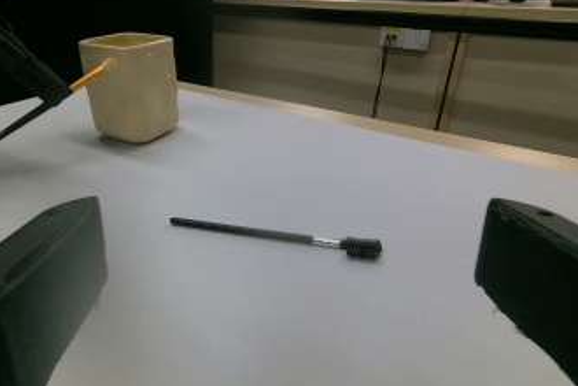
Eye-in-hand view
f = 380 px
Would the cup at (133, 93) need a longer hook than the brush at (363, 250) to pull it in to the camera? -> yes
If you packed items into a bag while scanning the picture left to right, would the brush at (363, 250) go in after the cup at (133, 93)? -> yes
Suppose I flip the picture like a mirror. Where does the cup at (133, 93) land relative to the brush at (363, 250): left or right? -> right
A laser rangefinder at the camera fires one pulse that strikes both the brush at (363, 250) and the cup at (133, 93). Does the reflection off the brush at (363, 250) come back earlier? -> yes
